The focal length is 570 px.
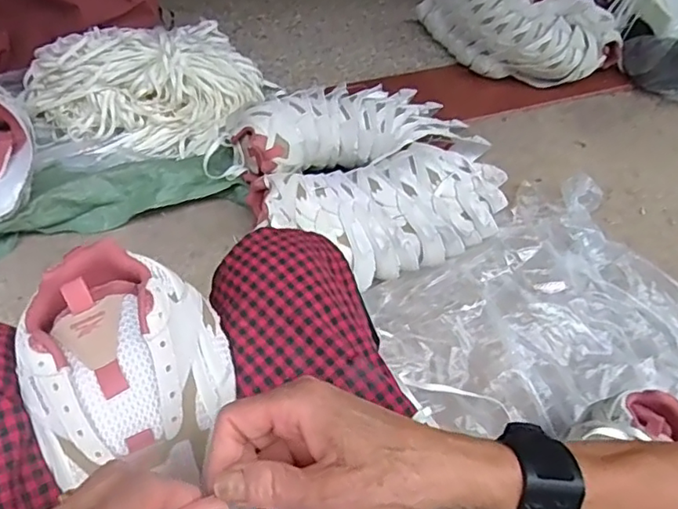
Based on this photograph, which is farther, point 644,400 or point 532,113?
point 532,113

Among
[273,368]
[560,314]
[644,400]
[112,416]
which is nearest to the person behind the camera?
[112,416]

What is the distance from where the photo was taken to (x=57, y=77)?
3.456ft

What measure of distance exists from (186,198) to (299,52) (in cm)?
57.2

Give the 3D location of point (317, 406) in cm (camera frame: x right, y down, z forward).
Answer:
(-1.1, 7.6, 29.0)

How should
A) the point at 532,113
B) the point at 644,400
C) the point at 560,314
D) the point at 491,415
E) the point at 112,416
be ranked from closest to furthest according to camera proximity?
the point at 112,416 → the point at 644,400 → the point at 491,415 → the point at 560,314 → the point at 532,113

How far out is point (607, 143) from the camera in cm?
119.7

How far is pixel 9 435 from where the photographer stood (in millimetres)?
340

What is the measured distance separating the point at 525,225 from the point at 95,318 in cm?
82.1

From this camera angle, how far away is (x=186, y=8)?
58.32 inches

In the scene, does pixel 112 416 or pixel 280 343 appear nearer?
pixel 112 416

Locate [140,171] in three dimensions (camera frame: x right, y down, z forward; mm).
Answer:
(-323, -136, 920)

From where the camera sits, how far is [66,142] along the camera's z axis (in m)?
1.02

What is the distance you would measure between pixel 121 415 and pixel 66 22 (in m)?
1.05

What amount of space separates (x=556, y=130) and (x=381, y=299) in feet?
1.93

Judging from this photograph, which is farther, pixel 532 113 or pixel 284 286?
pixel 532 113

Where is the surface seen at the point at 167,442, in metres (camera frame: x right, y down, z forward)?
(-0.105, 0.115, 0.352)

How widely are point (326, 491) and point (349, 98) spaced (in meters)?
0.83

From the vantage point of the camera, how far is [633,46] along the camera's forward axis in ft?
4.16

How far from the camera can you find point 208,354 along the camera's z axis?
15.51 inches

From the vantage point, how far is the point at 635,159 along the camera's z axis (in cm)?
117.3

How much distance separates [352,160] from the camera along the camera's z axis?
1.01 meters

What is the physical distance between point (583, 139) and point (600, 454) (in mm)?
1010
